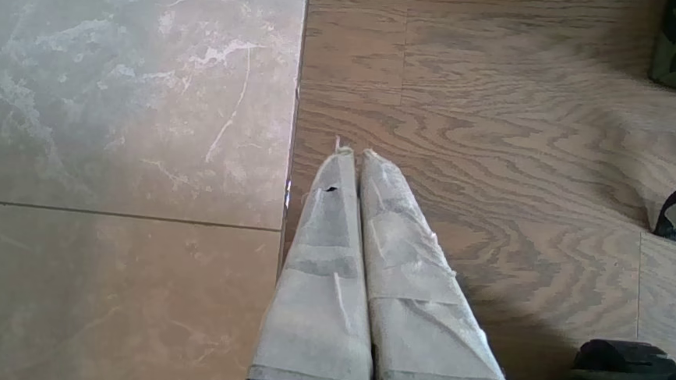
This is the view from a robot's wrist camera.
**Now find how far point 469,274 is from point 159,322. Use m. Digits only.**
0.372

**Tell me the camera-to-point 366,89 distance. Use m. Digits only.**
0.628

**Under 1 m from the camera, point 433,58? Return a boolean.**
true

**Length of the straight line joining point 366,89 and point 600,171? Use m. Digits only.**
0.303

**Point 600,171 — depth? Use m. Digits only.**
0.629

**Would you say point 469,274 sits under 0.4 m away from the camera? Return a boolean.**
false

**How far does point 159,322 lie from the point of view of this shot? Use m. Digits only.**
0.569

